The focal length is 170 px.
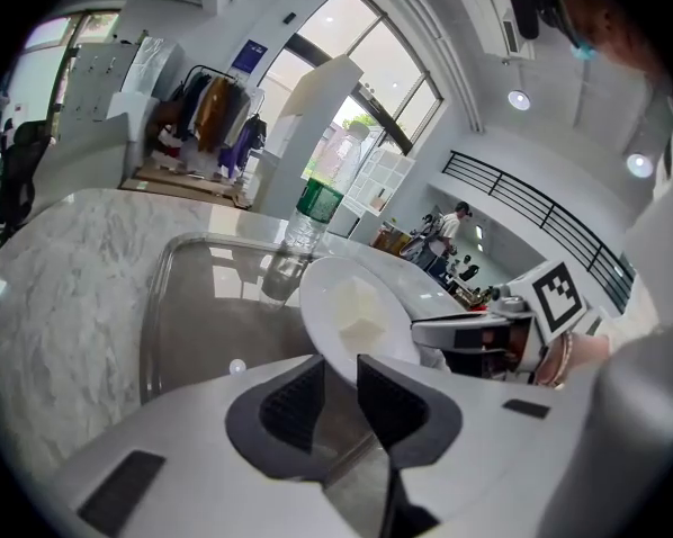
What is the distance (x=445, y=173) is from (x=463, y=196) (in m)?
1.049

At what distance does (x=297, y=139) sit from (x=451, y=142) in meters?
5.058

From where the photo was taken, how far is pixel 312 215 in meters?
0.254

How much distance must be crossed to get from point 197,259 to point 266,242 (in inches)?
4.44

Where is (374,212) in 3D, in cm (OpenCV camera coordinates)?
(65.2, -98.9, 281.6)

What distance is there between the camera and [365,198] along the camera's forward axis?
10.124 feet

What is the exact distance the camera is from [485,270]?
216.20 inches

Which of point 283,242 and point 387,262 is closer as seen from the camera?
point 283,242

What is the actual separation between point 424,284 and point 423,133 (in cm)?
474.8

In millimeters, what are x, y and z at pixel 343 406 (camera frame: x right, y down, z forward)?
(6, 112, 115)

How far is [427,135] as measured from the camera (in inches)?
127.08

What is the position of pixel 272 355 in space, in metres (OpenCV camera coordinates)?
(-0.052, 0.070, 0.125)

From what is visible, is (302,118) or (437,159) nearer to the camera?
(302,118)

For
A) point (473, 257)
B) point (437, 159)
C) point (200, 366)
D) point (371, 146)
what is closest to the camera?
point (200, 366)

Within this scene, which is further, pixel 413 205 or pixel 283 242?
pixel 413 205

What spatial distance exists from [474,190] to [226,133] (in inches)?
202.07

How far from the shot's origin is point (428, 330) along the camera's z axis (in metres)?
0.174

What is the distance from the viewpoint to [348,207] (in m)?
2.862

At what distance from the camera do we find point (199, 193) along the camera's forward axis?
1395 mm

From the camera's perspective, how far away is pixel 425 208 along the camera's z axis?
494.7cm

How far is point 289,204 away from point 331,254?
1416 millimetres

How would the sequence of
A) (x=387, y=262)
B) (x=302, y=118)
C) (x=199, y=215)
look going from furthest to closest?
(x=302, y=118) > (x=387, y=262) > (x=199, y=215)

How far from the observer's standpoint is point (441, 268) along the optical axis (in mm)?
3070
